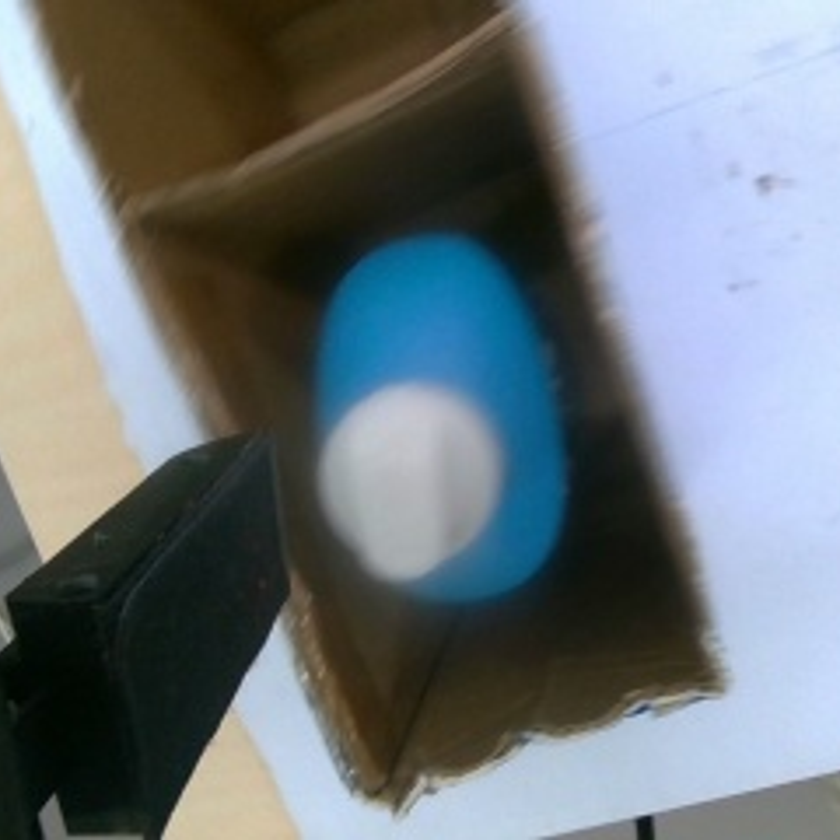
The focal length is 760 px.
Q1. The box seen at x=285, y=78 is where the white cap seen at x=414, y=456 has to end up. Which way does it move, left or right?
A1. left

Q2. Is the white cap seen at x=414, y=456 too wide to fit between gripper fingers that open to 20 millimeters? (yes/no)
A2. yes

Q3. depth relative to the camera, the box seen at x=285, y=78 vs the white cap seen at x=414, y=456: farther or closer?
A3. farther

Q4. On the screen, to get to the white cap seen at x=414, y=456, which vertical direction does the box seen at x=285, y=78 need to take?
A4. down

